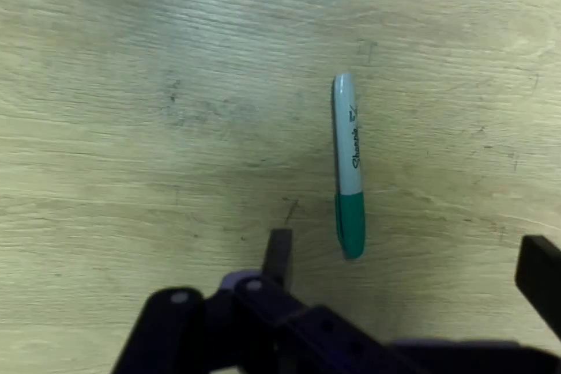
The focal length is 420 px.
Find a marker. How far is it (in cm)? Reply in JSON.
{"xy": [350, 163], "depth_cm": 30.7}
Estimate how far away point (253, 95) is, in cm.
30.4
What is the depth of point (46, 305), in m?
0.329
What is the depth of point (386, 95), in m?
0.315
